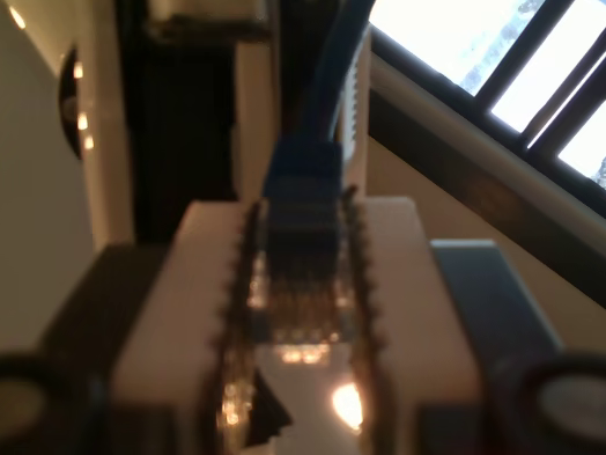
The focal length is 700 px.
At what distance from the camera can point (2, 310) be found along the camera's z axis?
1.960m

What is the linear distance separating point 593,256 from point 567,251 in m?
0.075

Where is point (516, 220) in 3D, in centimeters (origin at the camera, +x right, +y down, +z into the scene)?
(65.3, -2.1, 215.4)

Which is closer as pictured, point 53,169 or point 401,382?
point 401,382

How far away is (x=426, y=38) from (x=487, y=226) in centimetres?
64.0

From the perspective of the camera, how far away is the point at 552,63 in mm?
2222

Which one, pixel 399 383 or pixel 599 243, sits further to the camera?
pixel 599 243

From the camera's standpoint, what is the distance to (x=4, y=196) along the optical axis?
1.944 metres

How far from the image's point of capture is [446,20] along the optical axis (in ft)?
7.453

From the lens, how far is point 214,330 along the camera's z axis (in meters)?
0.083

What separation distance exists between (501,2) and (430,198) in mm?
665

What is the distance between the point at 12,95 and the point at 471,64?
4.529 feet

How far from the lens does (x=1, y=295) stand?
1.957 m

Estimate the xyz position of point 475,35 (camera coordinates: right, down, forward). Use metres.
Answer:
(0.555, -0.616, 2.259)

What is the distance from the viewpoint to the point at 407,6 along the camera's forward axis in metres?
2.293

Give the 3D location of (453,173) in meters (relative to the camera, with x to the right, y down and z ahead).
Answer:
(0.471, -0.170, 2.189)

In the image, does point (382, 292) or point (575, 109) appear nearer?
point (382, 292)

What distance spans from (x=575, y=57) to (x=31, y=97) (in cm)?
162.8

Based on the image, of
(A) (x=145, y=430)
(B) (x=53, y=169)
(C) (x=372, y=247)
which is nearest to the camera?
(A) (x=145, y=430)

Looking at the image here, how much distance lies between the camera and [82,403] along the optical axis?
70mm

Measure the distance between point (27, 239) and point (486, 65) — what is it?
4.867 feet

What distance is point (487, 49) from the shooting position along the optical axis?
225.3cm

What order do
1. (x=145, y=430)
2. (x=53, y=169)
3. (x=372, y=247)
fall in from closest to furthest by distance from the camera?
(x=145, y=430), (x=372, y=247), (x=53, y=169)
